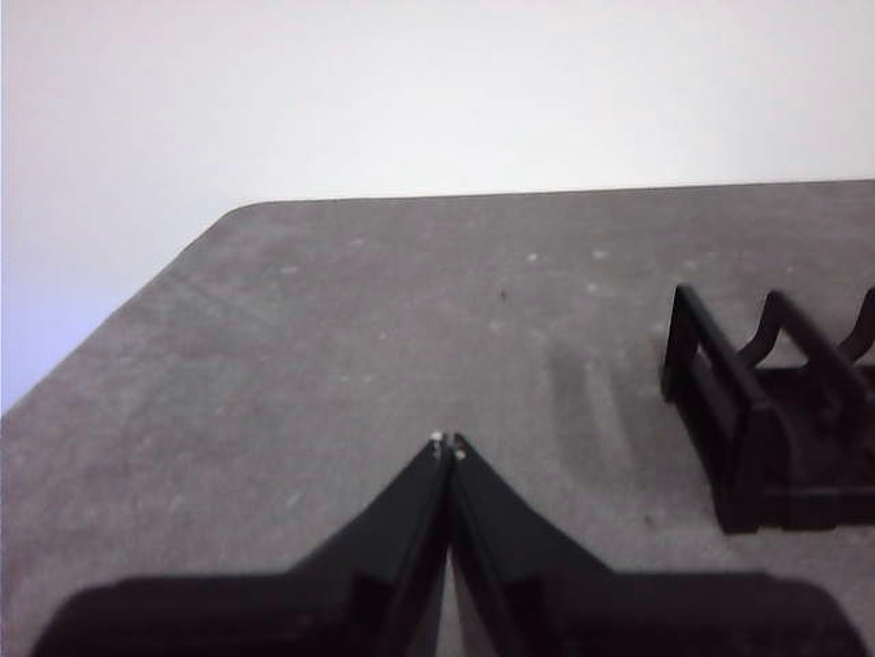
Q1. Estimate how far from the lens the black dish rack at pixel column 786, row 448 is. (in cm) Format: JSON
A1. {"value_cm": 32.1}

